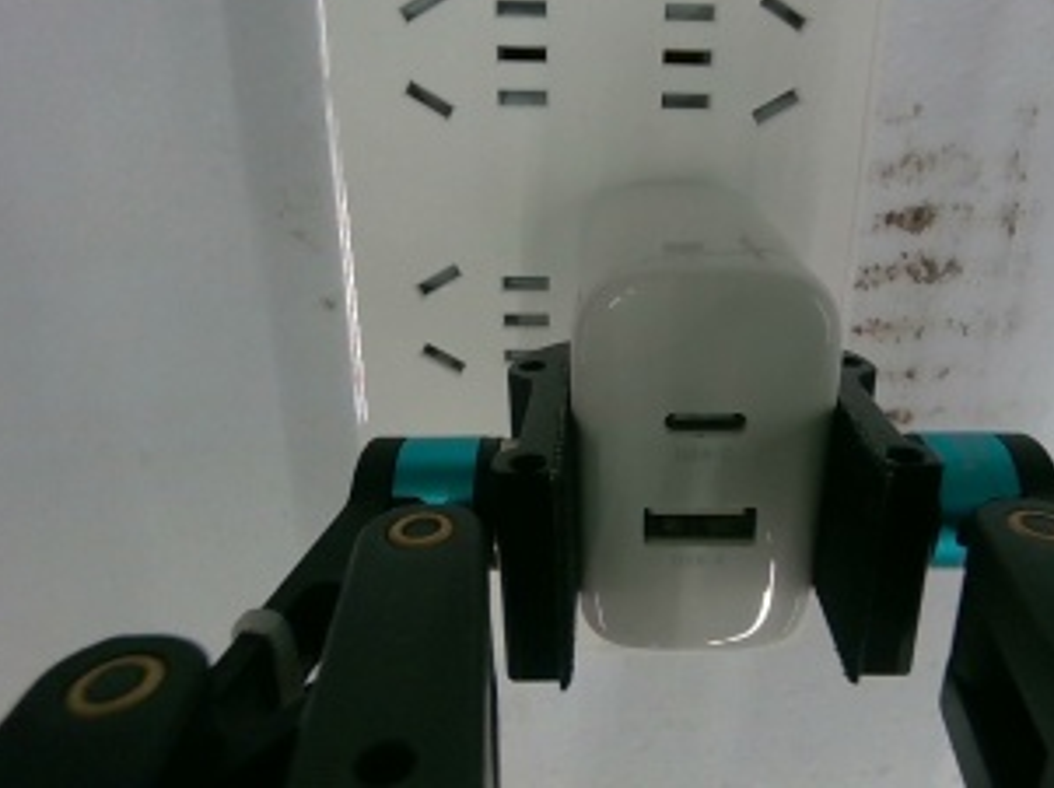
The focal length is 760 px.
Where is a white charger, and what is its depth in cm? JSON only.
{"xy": [705, 344], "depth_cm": 8.5}
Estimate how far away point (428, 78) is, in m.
0.12
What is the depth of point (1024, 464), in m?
0.08
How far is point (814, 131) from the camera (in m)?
0.12
